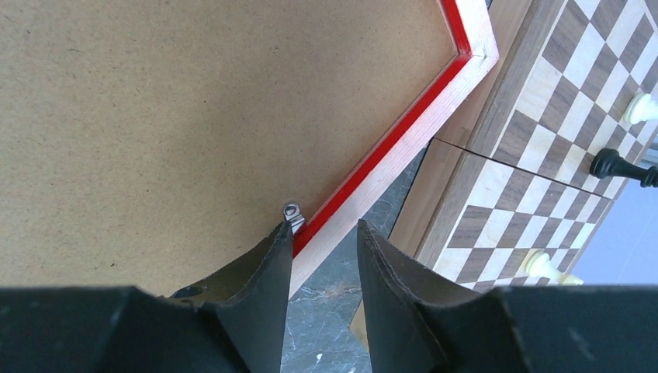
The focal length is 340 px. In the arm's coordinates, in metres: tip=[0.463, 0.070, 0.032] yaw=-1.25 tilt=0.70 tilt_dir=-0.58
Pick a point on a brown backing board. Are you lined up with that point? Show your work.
Brown backing board: at (197, 112)
Spot straight below the gripper: (320, 222)
Gap right in the picture: about -0.043 m
Gap up in the picture: about 0.055 m
Picture right, in the arm's axes = (cos(yaw), sin(yaw)) = (cos(-1.25), sin(-1.25)) = (0.315, -0.949)
Picture up, in the arm's axes = (-sin(yaw), cos(yaw)) = (0.949, 0.315)
Move = gap right * picture right + gap up * picture up = -0.043 * (0.315, -0.949) + 0.055 * (0.949, 0.315) = (0.039, 0.058) m
Target = tip + move = (0.463, 0.070) + (0.039, 0.058) = (0.502, 0.128) m
Length of the move = sqrt(0.039^2 + 0.058^2) = 0.070 m
Lined up (within 0.02 m)? 0.070 >= 0.02, so no
